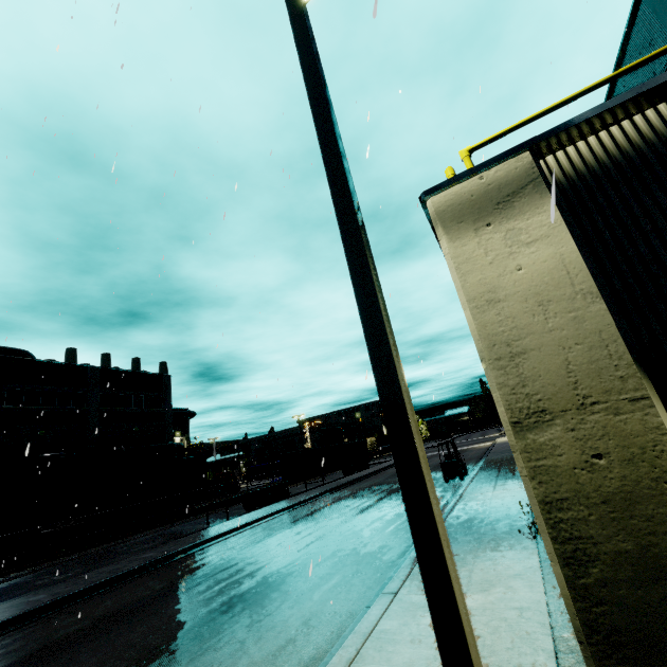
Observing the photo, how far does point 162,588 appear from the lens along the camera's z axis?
1082cm

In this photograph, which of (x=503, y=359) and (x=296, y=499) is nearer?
(x=503, y=359)

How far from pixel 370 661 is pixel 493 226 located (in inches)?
224

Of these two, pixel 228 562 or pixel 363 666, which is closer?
pixel 363 666

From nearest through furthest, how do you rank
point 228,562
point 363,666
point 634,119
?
point 634,119 < point 363,666 < point 228,562

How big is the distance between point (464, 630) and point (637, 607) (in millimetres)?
1220

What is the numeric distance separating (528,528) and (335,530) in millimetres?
8259

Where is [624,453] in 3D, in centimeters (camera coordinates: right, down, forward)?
(198, 81, 230)

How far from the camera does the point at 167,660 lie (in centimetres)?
627

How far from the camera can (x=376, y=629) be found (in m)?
5.32

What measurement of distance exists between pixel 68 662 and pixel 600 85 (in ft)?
43.0

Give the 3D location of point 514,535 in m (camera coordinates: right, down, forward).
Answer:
(4.40, 4.88, 8.21)

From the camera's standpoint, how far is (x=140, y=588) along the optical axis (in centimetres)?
1135

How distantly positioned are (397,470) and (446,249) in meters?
2.06

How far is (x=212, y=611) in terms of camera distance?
8117 mm

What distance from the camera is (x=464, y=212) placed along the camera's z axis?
3163 mm

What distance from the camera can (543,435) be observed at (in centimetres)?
253

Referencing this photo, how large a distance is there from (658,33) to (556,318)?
52.3 feet

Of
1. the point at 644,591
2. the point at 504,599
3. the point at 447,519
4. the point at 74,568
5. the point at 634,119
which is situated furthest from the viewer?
the point at 74,568

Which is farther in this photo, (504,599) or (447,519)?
(447,519)

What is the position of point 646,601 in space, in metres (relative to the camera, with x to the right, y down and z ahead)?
(1.96, 1.67, 2.11)

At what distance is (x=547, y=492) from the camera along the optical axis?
8.02 feet

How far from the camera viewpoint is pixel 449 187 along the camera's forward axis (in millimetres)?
3269
